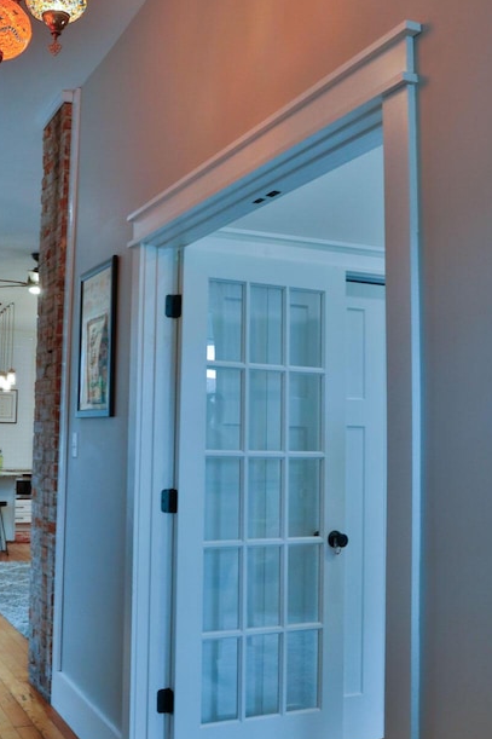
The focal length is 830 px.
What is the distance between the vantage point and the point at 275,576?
3.47 meters

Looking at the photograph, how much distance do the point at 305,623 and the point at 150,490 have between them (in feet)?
3.02

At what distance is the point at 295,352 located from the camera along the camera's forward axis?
3632 millimetres

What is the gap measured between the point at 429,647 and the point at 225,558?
1.82 meters

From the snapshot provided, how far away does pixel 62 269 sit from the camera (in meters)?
4.30

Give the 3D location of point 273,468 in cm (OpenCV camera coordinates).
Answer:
(11, 42, 351)

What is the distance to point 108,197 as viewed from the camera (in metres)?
3.73

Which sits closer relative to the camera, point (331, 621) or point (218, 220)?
point (218, 220)

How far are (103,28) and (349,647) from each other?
2.98m

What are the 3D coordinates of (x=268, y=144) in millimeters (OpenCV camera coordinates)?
(61, -608, 2255)

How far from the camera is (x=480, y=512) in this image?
150cm

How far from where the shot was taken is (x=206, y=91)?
2.76 meters

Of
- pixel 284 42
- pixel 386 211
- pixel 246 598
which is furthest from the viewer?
pixel 246 598

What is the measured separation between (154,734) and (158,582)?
1.83 ft

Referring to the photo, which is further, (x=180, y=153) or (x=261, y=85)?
(x=180, y=153)

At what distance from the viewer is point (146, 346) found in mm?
3232

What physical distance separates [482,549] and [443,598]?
0.48ft

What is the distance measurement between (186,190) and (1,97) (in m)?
2.09

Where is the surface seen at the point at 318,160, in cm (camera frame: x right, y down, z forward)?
(19, -54, 217)

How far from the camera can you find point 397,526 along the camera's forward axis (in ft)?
5.50

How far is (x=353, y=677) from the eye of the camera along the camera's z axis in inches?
149

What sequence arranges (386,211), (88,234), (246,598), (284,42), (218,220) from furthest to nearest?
(88,234)
(246,598)
(218,220)
(284,42)
(386,211)

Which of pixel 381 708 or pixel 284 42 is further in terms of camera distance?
pixel 381 708
